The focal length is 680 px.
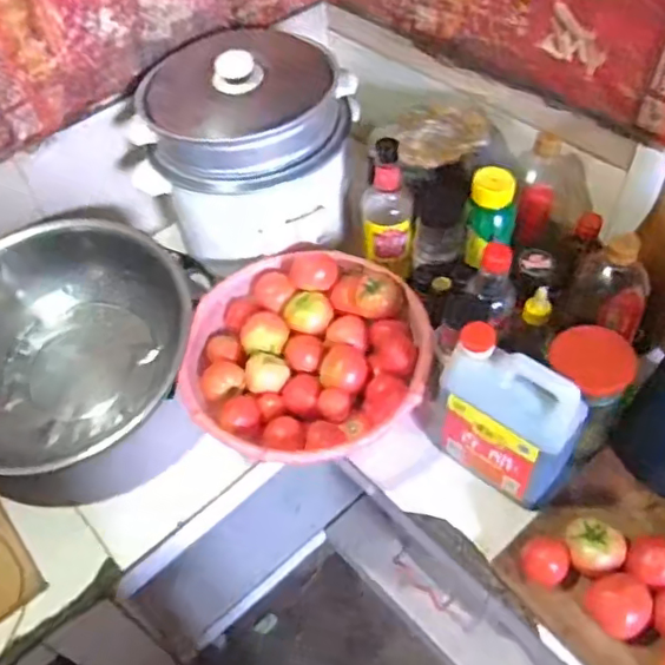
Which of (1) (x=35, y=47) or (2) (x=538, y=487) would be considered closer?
(2) (x=538, y=487)

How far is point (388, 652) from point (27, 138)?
1.123 m

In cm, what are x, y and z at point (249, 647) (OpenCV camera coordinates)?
(-17.5, 66.5, 143.5)

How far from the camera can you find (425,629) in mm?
1111

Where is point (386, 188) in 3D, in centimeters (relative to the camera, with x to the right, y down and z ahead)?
(7.2, -19.4, 91.7)

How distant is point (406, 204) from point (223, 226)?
0.902 feet

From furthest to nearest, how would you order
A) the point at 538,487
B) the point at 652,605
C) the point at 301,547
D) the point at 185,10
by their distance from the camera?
the point at 301,547
the point at 185,10
the point at 538,487
the point at 652,605

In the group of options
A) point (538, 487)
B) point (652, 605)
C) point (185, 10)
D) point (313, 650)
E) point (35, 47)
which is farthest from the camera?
point (313, 650)

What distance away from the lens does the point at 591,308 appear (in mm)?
820

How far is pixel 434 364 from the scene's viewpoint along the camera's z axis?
0.879 meters

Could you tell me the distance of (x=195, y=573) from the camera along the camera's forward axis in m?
1.255

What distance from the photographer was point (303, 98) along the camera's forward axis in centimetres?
94.8

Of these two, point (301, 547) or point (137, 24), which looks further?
point (301, 547)

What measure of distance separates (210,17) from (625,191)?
661 millimetres

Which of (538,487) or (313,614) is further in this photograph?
(313,614)

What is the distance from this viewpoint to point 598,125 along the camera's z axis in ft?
3.012

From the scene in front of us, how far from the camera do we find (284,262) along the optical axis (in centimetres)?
98.8

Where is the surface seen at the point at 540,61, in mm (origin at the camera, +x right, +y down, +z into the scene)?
(281, -365, 920)

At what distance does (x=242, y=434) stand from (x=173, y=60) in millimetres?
540

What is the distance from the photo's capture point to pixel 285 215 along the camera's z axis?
0.976 meters

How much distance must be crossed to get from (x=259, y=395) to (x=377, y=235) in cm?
28.4

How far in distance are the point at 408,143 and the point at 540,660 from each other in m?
0.812

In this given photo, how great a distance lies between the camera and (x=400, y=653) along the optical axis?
134.5 cm
